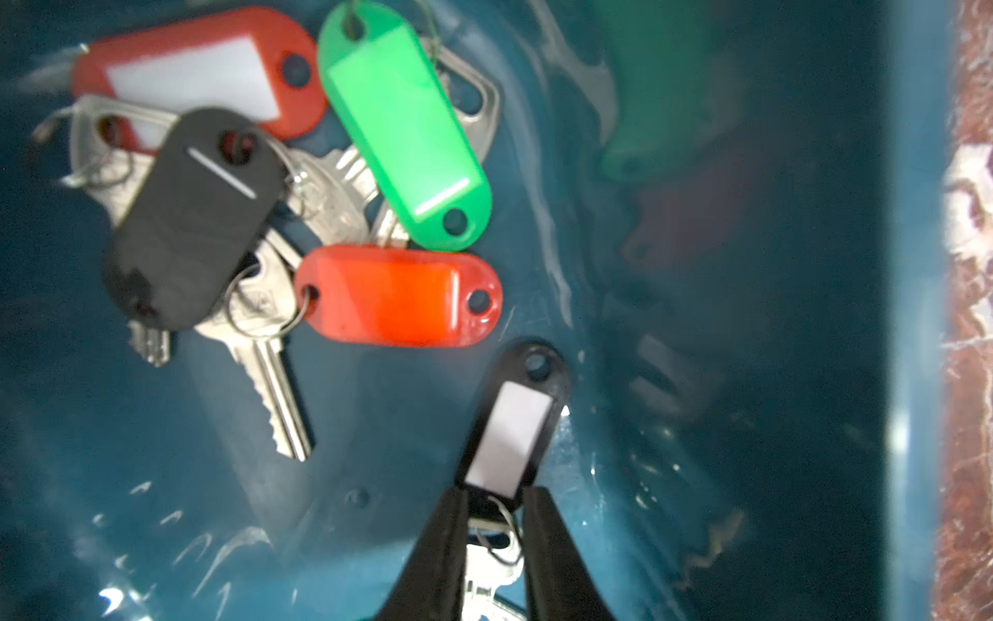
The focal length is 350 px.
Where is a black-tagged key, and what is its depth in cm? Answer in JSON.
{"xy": [187, 231], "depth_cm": 7.5}
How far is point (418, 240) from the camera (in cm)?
8.2
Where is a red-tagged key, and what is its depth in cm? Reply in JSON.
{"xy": [405, 298], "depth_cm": 8.2}
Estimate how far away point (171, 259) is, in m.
0.076
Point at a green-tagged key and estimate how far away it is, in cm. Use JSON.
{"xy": [380, 83], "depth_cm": 7.1}
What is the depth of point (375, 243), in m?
0.082
